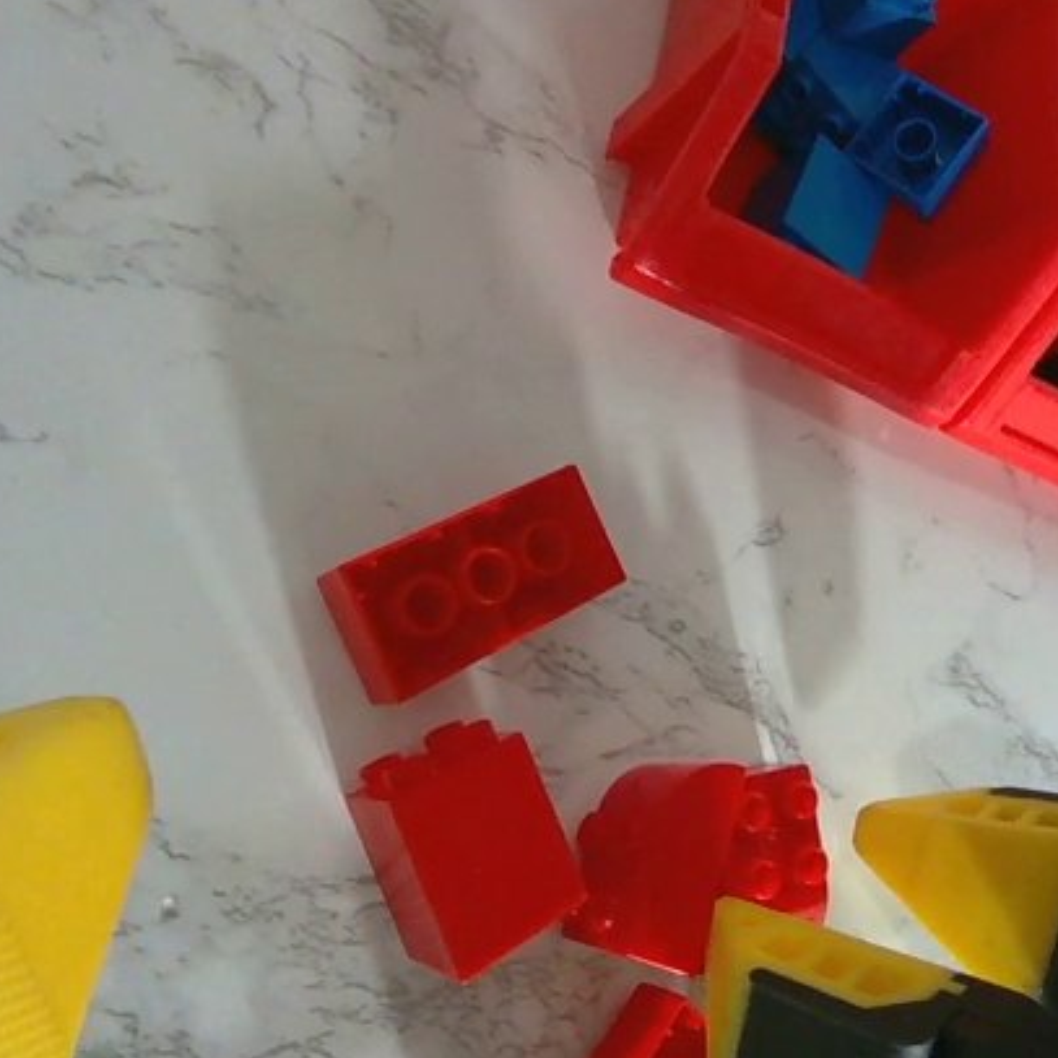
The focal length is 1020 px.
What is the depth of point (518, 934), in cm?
20.5
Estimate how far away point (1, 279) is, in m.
0.212
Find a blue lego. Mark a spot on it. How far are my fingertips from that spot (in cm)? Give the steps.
Where the fingertips would meet: pixel (654, 757), depth ≈ 9.5 cm
Blue lego: pixel (921, 144), depth ≈ 31.9 cm
Forward = object depth - fingertip depth = 31.9 - 9.5 = 22.4 cm
Right of the fingertips ≈ 8.6 cm
Down from the fingertips ≈ -12.3 cm
Straight-line distance = sqrt(forward^2 + right^2 + down^2) = sqrt(22.4^2 + 8.6^2 + (-12.3)^2) = 27.0 cm
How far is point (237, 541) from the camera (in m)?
0.225
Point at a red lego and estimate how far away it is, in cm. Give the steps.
Position in the image: (425, 606)
Opposite edges: (347, 644), (603, 527)
Apparent size = sqrt((603 - 347)^2 + (644 - 527)^2) = 281 px
Actual size ≈ 6.5 cm
Distance = focal length * actual size / apparent size = 1020 * 6.5 / 281 = 23.6 cm
